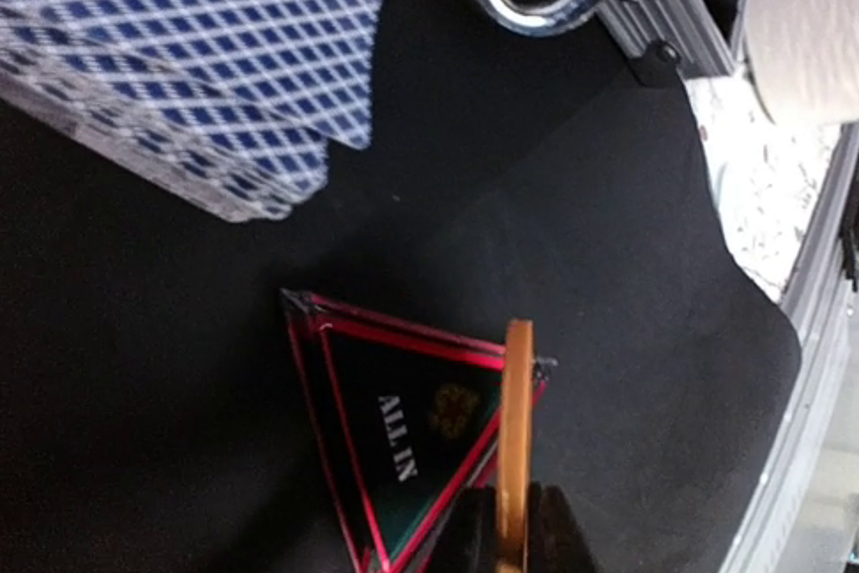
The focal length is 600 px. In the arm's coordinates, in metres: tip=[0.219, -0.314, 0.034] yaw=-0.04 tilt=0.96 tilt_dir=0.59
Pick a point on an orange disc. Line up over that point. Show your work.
Orange disc: pixel (513, 443)
Going straight down, the gripper lands at: (412, 471)
Offset right in the image ≈ -0.009 m (measured in the arm's xy plane; from this camera angle, the point appears right of the landing spot)
Offset up in the image ≈ 0.016 m
Image right, in the arm's axes = (cos(yaw), sin(yaw)) = (cos(-0.04), sin(-0.04)) = (0.999, -0.040)
Image up, in the arm's axes = (-sin(yaw), cos(yaw)) = (0.040, 0.999)
Move = offset right × image right + offset up × image up = -0.009 × (0.999, -0.040) + 0.016 × (0.040, 0.999) = (-0.008, 0.016) m
Target = tip + move = (0.219, -0.314) + (-0.008, 0.016) = (0.211, -0.298) m
Distance to move = √((-0.008)² + 0.016²) = 0.018 m
Lined up to begin with (within 0.02 m)? 0.018 < 0.02, so yes
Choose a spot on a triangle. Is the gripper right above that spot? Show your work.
Triangle: pixel (400, 393)
Going straight down, the gripper lands at: (412, 471)
Offset right in the image ≈ -0.003 m
Offset up in the image ≈ 0.017 m
Image right, in the arm's axes = (cos(yaw), sin(yaw)) = (cos(-0.04), sin(-0.04)) = (0.999, -0.040)
Image up, in the arm's axes = (-sin(yaw), cos(yaw)) = (0.040, 0.999)
Move = offset right × image right + offset up × image up = -0.003 × (0.999, -0.040) + 0.017 × (0.040, 0.999) = (-0.002, 0.017) m
Target = tip + move = (0.219, -0.314) + (-0.002, 0.017) = (0.217, -0.297) m
Distance to move = √((-0.002)² + 0.017²) = 0.017 m
Lined up (within 0.02 m)? 0.017 < 0.02, so yes
